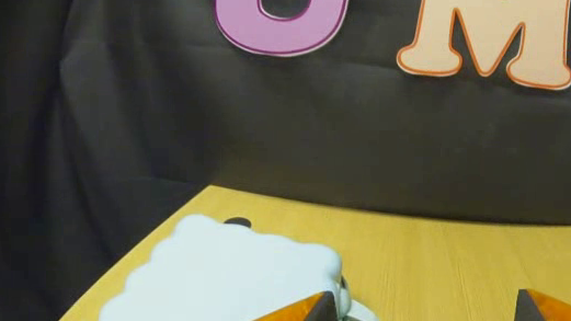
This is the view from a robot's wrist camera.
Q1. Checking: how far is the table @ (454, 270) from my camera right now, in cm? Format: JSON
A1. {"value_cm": 48.9}

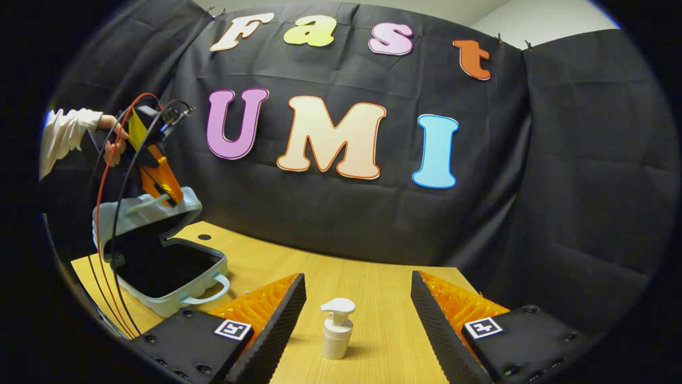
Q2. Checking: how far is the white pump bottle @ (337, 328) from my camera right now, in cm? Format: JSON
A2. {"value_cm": 27.0}

